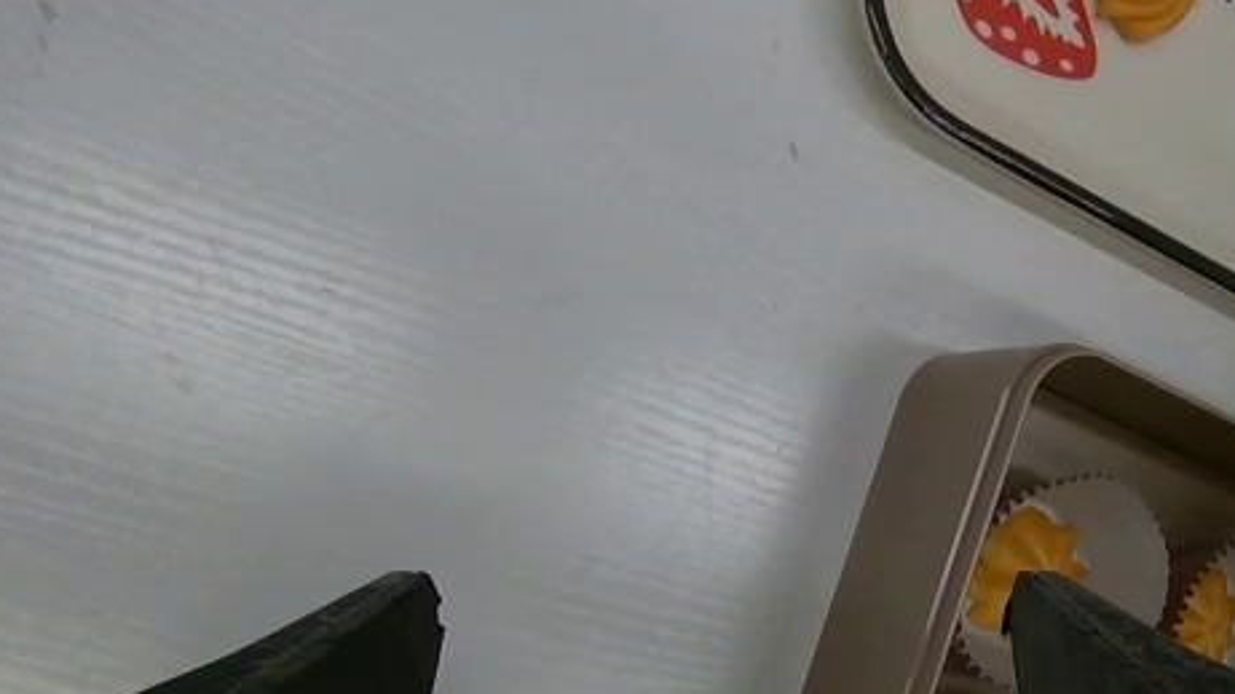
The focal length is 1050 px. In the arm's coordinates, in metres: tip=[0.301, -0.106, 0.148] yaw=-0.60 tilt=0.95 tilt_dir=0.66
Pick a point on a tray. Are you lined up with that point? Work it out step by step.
Tray: at (1228, 143)
Where the gripper would land, going straight down: (532, 539)
Gap right in the picture ≈ 0.237 m
Gap up in the picture ≈ 0.130 m
Picture right, in the arm's axes = (cos(yaw), sin(yaw)) = (cos(-0.60), sin(-0.60)) = (0.825, -0.565)
Picture up, in the arm's axes = (-sin(yaw), cos(yaw)) = (0.565, 0.825)
Move = gap right · picture right + gap up · picture up = 0.237 · (0.825, -0.565) + 0.130 · (0.565, 0.825) = (0.269, -0.027) m
New position = tip + move = (0.301, -0.106) + (0.269, -0.027) = (0.570, -0.133) m
Distance to move = √(0.269² + (-0.027)²) = 0.270 m
Lined up (within 0.02 m)? 0.270 ≥ 0.02, so no
